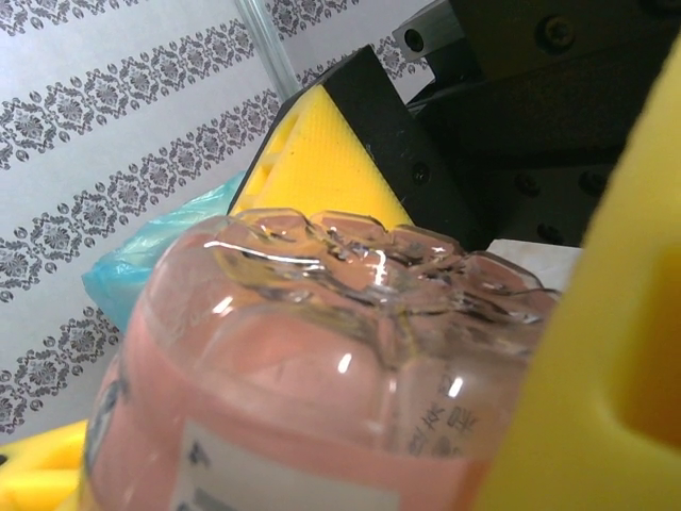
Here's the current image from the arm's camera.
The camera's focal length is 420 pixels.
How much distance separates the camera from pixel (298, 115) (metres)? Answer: 0.101
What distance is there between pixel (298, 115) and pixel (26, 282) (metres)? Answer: 0.585
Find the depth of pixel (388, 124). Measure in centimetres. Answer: 10.4
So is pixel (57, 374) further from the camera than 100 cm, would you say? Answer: no
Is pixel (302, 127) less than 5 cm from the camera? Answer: no
